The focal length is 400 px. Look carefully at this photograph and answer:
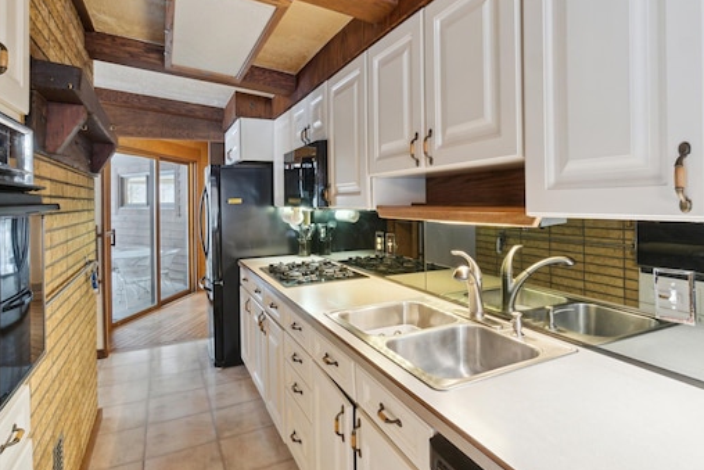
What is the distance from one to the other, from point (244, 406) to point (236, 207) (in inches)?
61.4

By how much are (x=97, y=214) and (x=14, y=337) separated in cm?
323

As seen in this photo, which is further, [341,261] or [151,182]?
[151,182]

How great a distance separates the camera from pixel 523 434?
2.87ft

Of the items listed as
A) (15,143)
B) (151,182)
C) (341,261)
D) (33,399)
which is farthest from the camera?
(151,182)

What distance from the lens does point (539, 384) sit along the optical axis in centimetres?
109

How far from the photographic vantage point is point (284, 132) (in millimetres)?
3152

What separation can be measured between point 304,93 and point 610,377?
2.37 m

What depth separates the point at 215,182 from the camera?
3.34 meters

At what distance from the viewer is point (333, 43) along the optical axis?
2.26 meters

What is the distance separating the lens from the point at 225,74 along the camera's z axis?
8.48 feet

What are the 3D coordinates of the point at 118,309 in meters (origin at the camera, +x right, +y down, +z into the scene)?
(-2.77, 0.88, 4.82)

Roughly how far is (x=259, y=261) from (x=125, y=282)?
2.79 m

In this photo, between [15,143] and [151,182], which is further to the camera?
[151,182]

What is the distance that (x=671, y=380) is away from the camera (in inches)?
42.4

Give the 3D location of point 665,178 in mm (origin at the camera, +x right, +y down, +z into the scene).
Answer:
(660, -120, 816)

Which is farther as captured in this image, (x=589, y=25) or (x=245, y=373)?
(x=245, y=373)

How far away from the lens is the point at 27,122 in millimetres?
1297

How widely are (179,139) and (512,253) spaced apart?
11.8 feet

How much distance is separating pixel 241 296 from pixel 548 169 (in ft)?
9.15

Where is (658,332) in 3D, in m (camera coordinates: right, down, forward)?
(1.00, 0.31, 1.29)

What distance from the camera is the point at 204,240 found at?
11.8 feet

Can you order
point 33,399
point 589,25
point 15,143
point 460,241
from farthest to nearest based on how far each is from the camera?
point 460,241 > point 33,399 > point 15,143 > point 589,25
